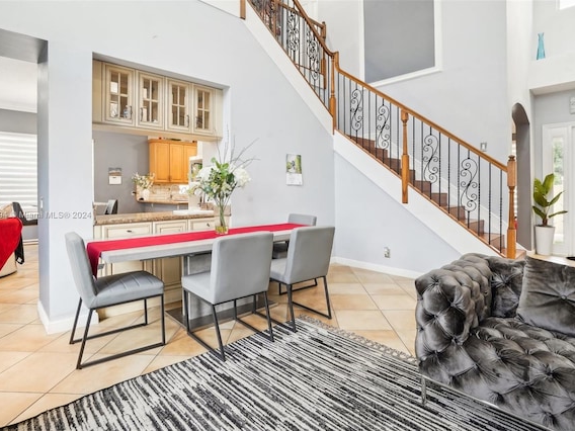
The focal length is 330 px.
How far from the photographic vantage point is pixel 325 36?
6443 mm

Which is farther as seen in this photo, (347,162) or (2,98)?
(2,98)

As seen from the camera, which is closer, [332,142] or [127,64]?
[127,64]

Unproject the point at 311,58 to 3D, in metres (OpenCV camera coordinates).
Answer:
(0.41, -2.73, 5.75)

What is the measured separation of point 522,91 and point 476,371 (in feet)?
18.6

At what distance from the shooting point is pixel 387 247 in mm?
4708

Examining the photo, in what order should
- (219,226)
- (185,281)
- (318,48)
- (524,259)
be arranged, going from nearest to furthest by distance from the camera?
(524,259) < (185,281) < (219,226) < (318,48)

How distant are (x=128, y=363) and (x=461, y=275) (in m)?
2.23

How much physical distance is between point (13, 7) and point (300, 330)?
135 inches

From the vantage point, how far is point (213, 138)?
4.13 meters

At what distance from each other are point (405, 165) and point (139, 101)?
129 inches

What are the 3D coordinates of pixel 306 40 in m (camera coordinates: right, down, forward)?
(0.34, -3.21, 6.11)

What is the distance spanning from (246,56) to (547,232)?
5.82 meters

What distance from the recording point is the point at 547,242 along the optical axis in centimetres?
588

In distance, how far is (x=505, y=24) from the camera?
4657mm

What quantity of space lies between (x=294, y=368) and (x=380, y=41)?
601 centimetres

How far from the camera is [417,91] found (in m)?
5.65

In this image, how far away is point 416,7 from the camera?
567cm

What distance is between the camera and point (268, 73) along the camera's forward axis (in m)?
4.52

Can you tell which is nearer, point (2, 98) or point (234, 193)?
point (234, 193)

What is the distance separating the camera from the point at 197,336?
8.93ft

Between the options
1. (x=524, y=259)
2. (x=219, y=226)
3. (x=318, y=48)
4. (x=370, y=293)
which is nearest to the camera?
(x=524, y=259)

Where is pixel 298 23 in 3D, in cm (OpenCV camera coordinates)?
(19, -338, 584)
